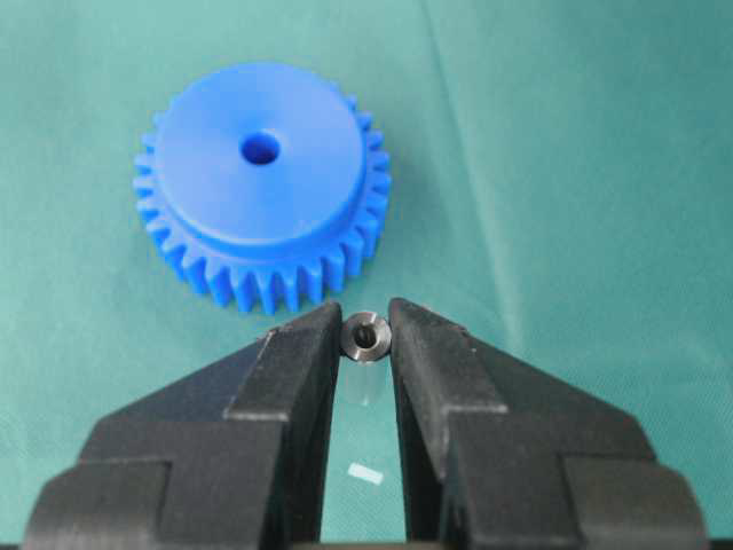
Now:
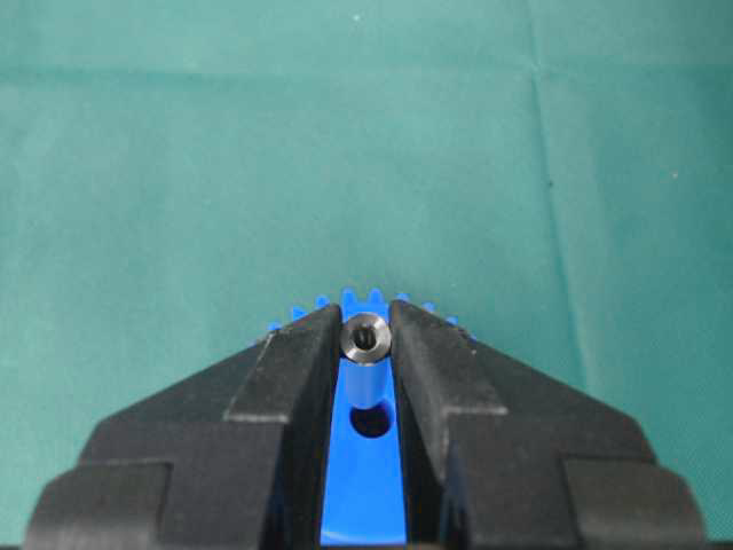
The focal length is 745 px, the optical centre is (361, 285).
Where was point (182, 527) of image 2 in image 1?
on the gripper
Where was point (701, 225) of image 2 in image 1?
out of view
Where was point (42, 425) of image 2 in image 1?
out of view
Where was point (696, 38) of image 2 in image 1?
out of view
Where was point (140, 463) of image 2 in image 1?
on the gripper
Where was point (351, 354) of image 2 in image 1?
moved
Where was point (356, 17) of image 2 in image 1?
out of view
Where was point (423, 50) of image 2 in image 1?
out of view
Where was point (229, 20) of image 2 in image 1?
out of view
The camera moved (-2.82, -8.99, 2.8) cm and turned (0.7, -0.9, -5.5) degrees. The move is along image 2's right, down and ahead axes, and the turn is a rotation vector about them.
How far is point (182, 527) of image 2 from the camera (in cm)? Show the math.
Same point in image 1: it moves with the camera, so can't triangulate
Depth by eye ≈ 7.1 cm
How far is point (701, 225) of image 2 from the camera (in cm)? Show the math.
Same point in image 1: out of view, so can't triangulate
Depth by eye ≈ 28.5 cm
